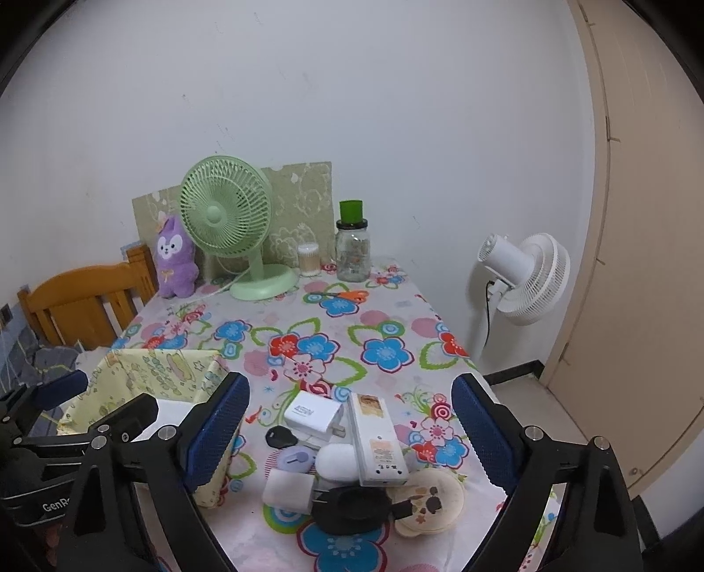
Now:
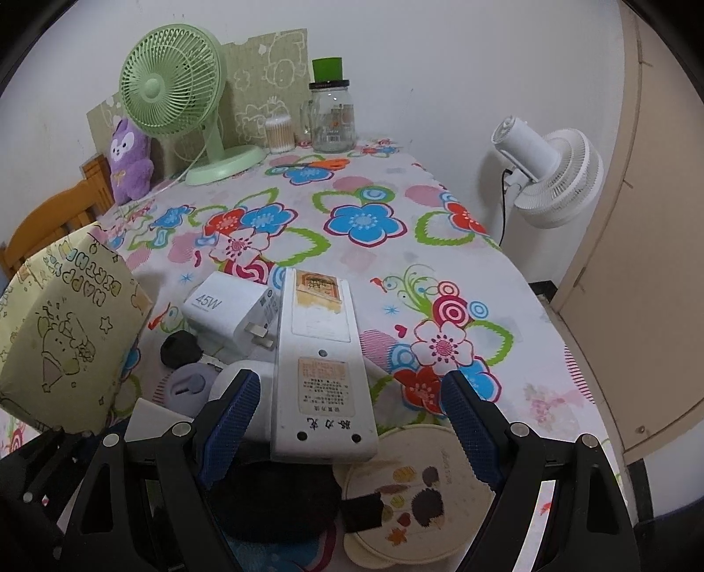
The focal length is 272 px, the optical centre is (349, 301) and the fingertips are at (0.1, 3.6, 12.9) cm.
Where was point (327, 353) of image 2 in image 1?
[381, 437]
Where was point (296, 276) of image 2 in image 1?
[358, 397]
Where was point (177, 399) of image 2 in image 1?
[290, 465]
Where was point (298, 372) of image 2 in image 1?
[371, 446]
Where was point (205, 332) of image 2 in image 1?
[298, 427]
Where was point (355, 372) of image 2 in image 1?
[395, 445]
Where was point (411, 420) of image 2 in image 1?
[422, 467]
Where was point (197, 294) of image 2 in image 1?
[294, 405]
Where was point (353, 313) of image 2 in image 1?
[389, 417]
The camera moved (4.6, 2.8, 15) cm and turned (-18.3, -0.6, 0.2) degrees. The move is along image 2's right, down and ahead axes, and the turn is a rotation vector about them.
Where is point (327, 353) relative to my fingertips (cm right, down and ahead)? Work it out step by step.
Same point in image 1: (381, 437)
Lens distortion: too large to triangulate
Estimated depth ≈ 13.1 cm
Right of the camera = (x − centre x) × depth ÷ focal length = (327 − 349) × 13.1 ÷ 272 = -1.1 cm
Down from the camera = (y − centre y) × depth ÷ focal length = (353 − 301) × 13.1 ÷ 272 = 2.5 cm
Offset = (right, down, depth) − fingertips = (-1.1, 2.5, 13.1) − (0.1, 3.6, 12.9) = (-1.2, -1.1, 0.2) cm
Between the fingers? maybe
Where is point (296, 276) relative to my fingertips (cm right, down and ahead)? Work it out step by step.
Same point in image 1: (358, 397)
Lens distortion: small
Without the rotation = (358, 397) rotated by (18.3, 0.6, -0.2) degrees = (360, 306)
Shift in x = 360 − 296 = 64 px
Pixels from centre = 360 − 349 = 11 px
Depth = (focal length × move right − pixels from centre × move ahead) ÷ shift = (272 × 4.6 − 11 × 15) ÷ 64 = (1251.2 − 165) ÷ 64 = 1086.2 ÷ 64 = 17.0 cm
Right of the camera = (x − centre x) × depth ÷ focal length = (296 − 349) × 17.0 ÷ 272 = -3.3 cm
Down from the camera = (y − centre y) × depth ÷ focal length = (276 − 301) × 17.0 ÷ 272 = -1.6 cm
Offset = (right, down, depth) − fingertips = (-3.3, -1.6, 17.0) − (0.1, 3.6, 12.9) = (-3.4, -5.2, 4.1) cm
Between the fingers? no
